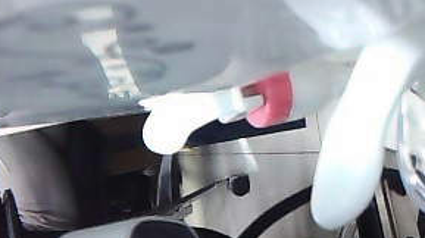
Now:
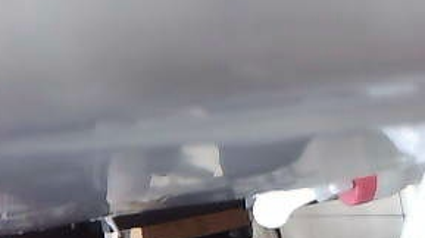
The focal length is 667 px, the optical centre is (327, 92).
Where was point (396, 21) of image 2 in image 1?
out of view
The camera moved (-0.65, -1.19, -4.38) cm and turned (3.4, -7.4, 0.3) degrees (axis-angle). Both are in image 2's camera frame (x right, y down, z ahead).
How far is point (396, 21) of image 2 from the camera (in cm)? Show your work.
Same point in image 1: out of view, so can't triangulate
Depth ≈ 6.3 cm
